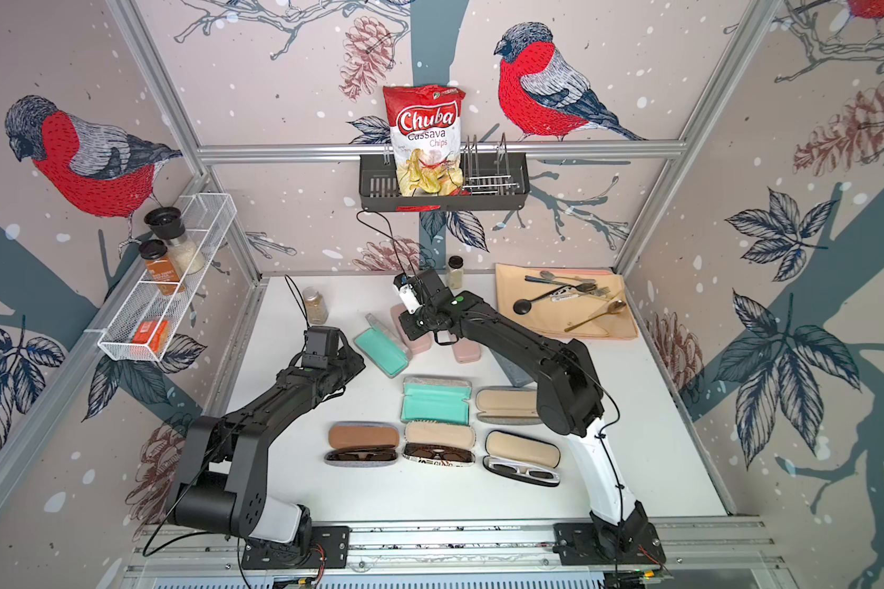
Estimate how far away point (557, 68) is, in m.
0.841
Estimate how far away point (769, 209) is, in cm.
74.0
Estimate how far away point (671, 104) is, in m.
0.893
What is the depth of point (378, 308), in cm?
112.0
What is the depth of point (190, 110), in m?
0.885
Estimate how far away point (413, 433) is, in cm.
87.5
